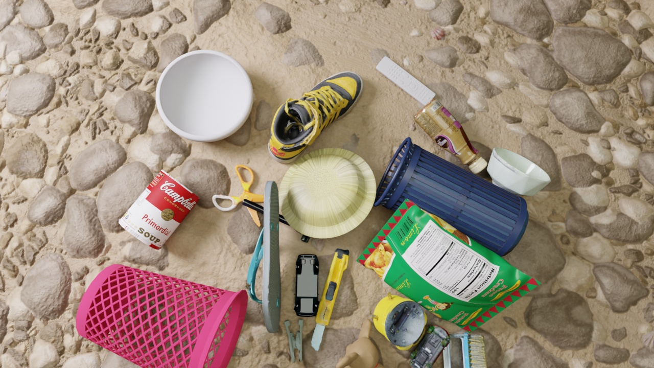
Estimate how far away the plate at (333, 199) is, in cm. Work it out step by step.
Edge pixels: (278, 191), (376, 191)
Actual size parallel to the image plane ≈ 17.8 cm
Size in the image = 376 - 278 = 98 px
Focal length ≈ 470 px
Depth = focal length × actual size / size in the image = 470 × 17.8 / 98 = 85.4 cm
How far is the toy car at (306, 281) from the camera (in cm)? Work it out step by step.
Edge pixels: (308, 254), (306, 316)
Actual size parallel to the image plane ≈ 11.5 cm
Size in the image = √((308 - 306)² + (316 - 254)²) = 62 px
Depth = focal length × actual size / size in the image = 470 × 11.5 / 62 = 87.2 cm
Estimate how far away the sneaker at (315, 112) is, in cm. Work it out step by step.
Edge pixels: (269, 152), (356, 74)
Actual size parallel to the image plane ≈ 21.9 cm
Size in the image = √((356 - 269)² + (152 - 74)²) = 117 px
Depth = focal length × actual size / size in the image = 470 × 21.9 / 117 = 88.0 cm
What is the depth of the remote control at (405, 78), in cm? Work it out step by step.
Edge pixels: (379, 61), (431, 101)
Actual size parallel to the image plane ≈ 13.3 cm
Size in the image = √((431 - 379)² + (101 - 61)²) = 66 px
Depth = focal length × actual size / size in the image = 470 × 13.3 / 66 = 94.7 cm
